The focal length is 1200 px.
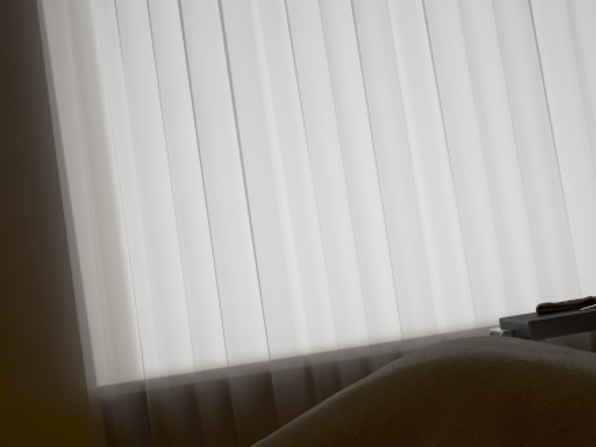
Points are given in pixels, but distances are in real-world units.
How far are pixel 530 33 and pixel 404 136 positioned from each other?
51 cm

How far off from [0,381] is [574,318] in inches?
87.6

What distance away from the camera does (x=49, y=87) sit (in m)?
4.04

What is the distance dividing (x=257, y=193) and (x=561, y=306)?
129 cm

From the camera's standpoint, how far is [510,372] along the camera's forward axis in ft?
6.23

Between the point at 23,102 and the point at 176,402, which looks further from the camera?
the point at 23,102

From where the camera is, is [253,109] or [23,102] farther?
[23,102]

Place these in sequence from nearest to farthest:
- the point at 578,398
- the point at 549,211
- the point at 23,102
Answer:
the point at 578,398, the point at 549,211, the point at 23,102

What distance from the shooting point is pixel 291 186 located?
12.6 ft

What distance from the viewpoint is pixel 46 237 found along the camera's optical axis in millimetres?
4105

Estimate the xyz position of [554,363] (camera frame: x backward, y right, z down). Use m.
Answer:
(-1.92, 0.41, 0.23)

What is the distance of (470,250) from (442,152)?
0.33 metres

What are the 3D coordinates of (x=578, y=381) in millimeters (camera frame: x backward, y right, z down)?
(-1885, 445, 250)

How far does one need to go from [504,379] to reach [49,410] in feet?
8.19

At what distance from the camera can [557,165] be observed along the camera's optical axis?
3.68 m

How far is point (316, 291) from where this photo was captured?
3.83m

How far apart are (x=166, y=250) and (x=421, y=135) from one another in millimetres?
909

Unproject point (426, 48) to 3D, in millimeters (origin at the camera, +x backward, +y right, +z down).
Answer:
(-3816, 411, -560)

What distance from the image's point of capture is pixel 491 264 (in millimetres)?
3744

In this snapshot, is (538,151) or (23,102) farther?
(23,102)

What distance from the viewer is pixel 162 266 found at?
393 centimetres

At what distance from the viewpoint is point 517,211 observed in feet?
12.3

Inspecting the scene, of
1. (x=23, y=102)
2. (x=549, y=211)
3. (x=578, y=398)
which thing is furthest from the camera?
(x=23, y=102)
